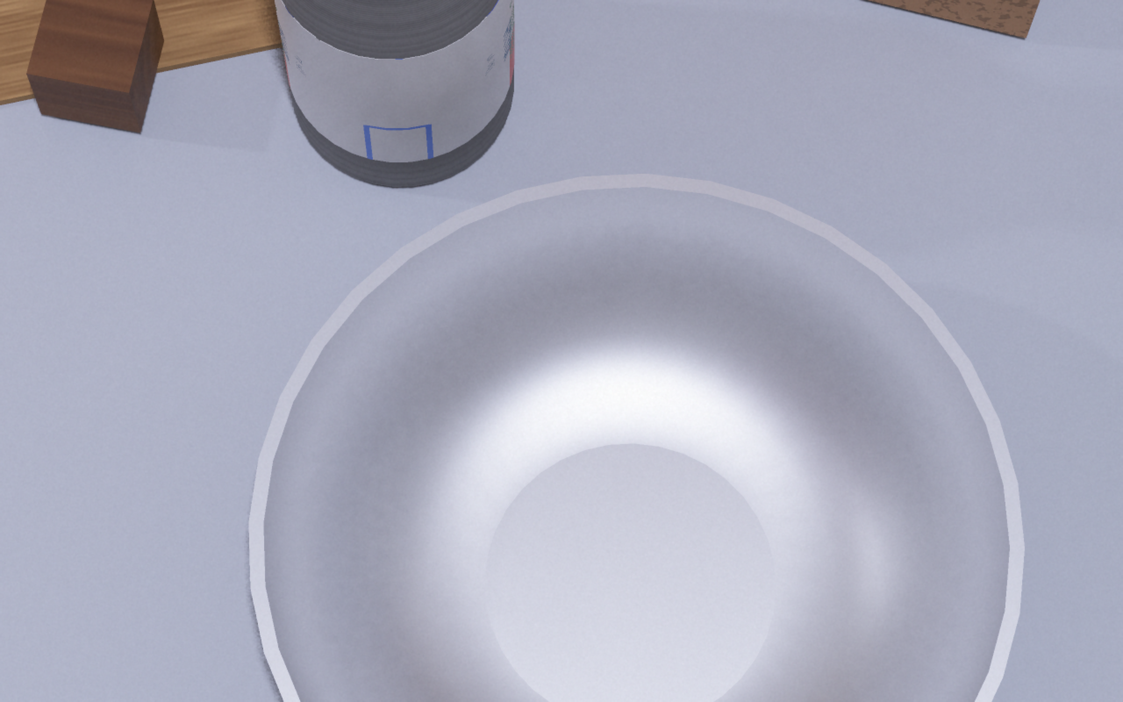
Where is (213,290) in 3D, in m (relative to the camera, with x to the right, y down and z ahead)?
(-0.077, -0.013, 0.716)

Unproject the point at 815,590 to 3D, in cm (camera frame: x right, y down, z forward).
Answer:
(5.4, 5.1, 69.2)

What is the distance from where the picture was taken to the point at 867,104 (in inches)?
28.82

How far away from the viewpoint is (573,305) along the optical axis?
0.70 meters

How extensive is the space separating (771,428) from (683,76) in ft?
0.29

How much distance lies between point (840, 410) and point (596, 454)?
0.176ft

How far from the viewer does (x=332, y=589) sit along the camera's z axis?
2.220 ft

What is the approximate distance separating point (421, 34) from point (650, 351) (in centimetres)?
9.8

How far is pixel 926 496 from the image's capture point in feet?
2.24

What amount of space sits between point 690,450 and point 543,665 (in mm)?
57

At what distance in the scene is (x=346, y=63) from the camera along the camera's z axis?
0.66 meters

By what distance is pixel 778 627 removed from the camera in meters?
0.69

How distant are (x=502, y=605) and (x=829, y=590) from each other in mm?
70

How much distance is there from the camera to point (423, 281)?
26.88 inches

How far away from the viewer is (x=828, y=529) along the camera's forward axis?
2.281 ft

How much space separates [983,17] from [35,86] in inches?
8.36

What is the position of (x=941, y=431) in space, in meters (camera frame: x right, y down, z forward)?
(0.080, 0.017, 0.680)

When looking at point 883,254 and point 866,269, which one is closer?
point 866,269

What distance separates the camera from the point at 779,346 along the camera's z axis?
2.290 feet
